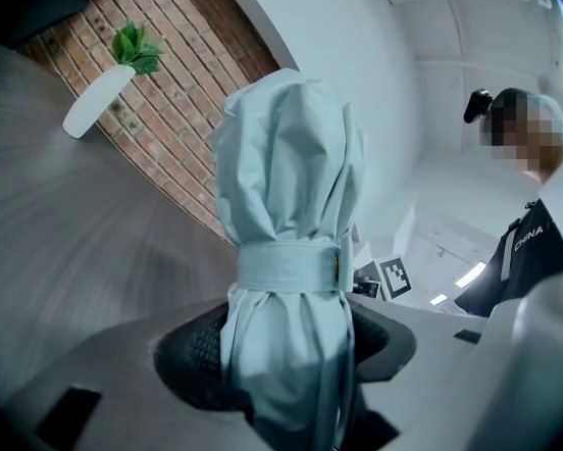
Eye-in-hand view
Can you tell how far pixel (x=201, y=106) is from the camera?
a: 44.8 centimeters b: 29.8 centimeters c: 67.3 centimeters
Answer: a
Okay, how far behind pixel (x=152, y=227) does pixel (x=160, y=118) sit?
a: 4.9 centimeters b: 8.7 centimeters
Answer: b
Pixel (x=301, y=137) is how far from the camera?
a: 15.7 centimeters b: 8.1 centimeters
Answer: b
